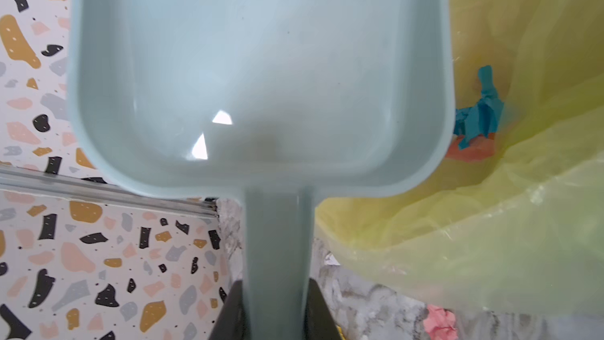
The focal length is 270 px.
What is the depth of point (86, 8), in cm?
8.3
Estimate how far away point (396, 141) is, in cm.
10.8
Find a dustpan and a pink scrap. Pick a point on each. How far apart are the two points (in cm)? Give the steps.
Dustpan: at (261, 79), depth ≈ 10.7 cm
Pink scrap: at (440, 320), depth ≈ 32.4 cm
Difference across the image ≈ 30.4 cm
Depth difference = 32.4 - 10.7 = 21.7 cm
Total distance = sqrt(difference across the image^2 + depth difference^2) = sqrt(30.4^2 + 21.7^2) = 37.4 cm
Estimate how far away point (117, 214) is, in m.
0.635
